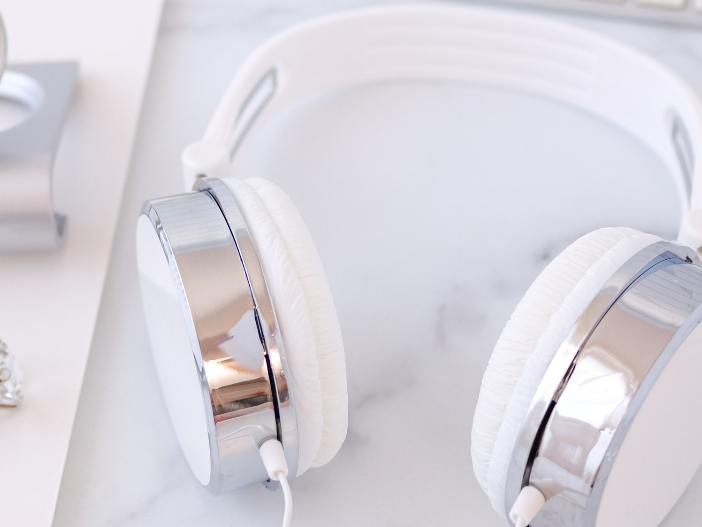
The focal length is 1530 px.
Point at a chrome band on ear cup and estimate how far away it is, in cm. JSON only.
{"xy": [226, 331], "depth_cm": 34.4}
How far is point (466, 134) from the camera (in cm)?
46.8
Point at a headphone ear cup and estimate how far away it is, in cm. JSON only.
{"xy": [539, 345], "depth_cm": 34.0}
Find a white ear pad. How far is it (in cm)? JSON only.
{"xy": [301, 317], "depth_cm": 34.8}
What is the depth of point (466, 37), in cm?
47.6
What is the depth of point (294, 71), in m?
0.47
